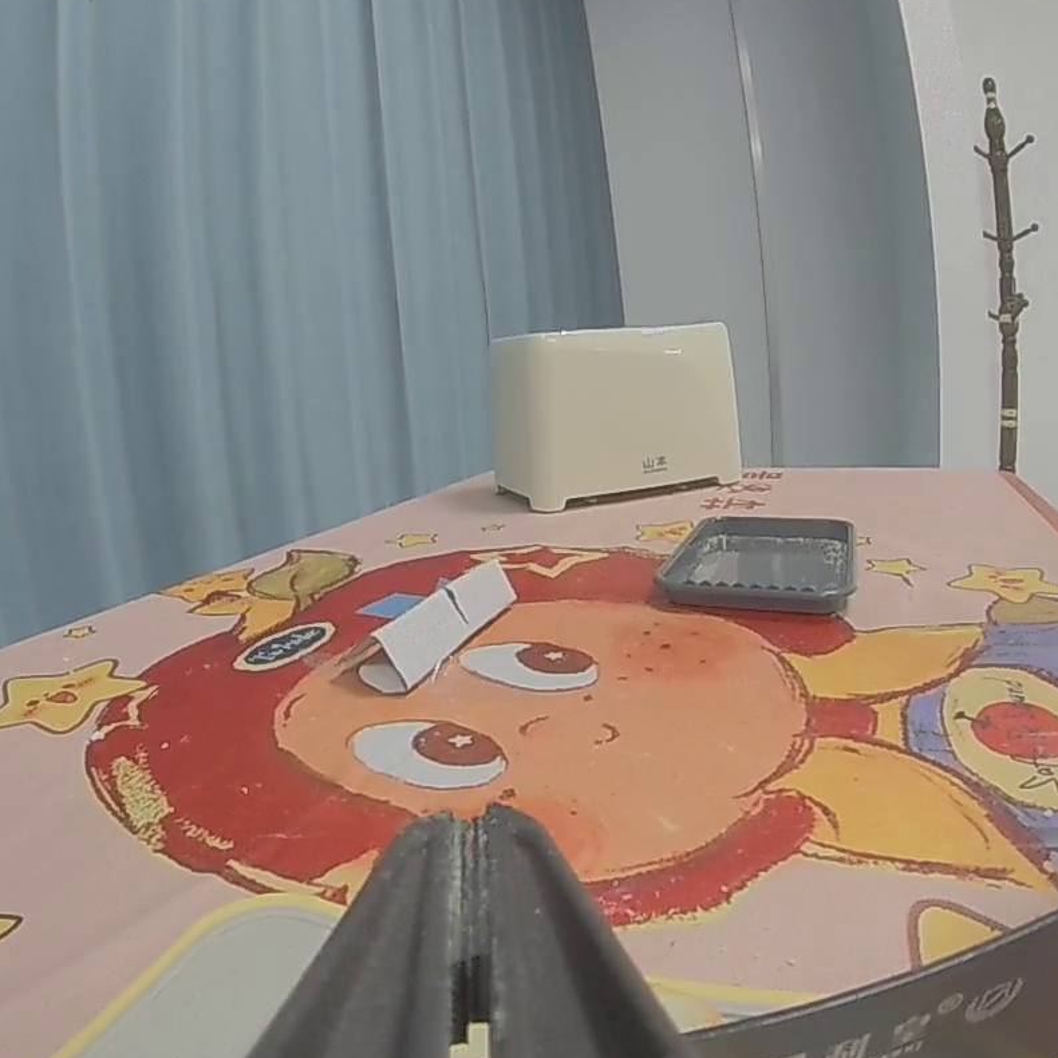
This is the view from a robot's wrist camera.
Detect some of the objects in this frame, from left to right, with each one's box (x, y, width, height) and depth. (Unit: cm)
white folded card: [360, 561, 156, 133], 30.3 cm
cream toaster: [492, 323, 251, 189], 61.3 cm
black plastic tray: [658, 516, 198, 97], 39.8 cm

